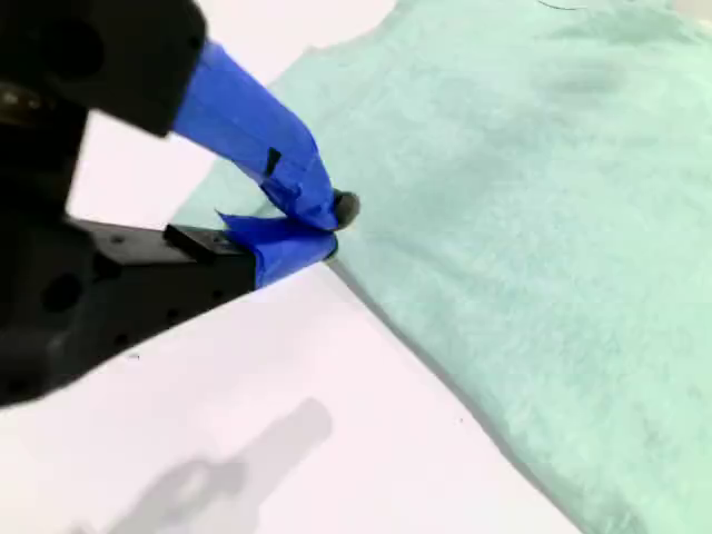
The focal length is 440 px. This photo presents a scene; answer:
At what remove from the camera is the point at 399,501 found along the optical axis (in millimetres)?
139

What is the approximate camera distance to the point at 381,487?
0.143 meters

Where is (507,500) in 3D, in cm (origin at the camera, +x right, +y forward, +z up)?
(4.4, 13.0, -6.8)

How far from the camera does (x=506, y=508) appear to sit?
5.08 inches

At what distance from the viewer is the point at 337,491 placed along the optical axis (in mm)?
146

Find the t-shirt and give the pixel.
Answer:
[535, 221]

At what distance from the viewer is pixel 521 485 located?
13.1 centimetres

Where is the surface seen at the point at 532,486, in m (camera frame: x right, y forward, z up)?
(0.052, 0.129, -0.064)

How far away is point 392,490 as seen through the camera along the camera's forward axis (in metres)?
0.141

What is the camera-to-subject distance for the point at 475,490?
0.440ft

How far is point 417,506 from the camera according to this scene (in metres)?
0.136
